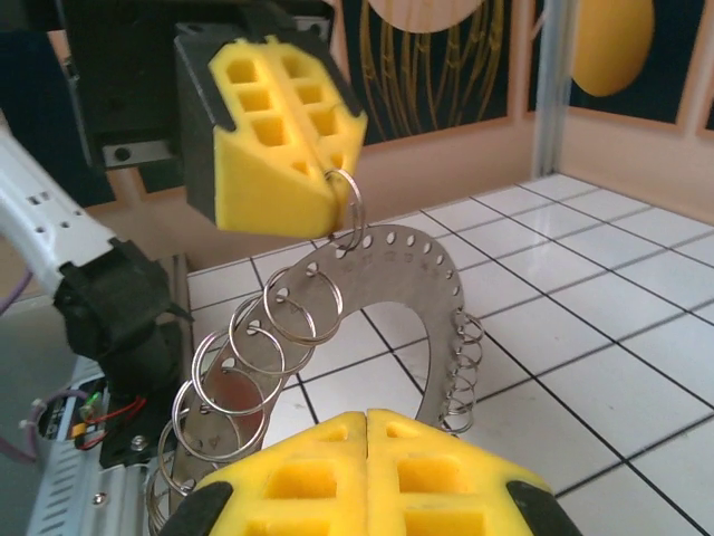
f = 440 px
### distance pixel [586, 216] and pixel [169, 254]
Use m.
0.669 m

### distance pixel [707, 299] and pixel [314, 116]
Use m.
0.522 m

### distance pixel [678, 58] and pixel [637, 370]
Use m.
0.498 m

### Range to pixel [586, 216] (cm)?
67.7 cm

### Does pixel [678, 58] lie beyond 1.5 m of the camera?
no

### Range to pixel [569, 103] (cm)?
82.4 cm

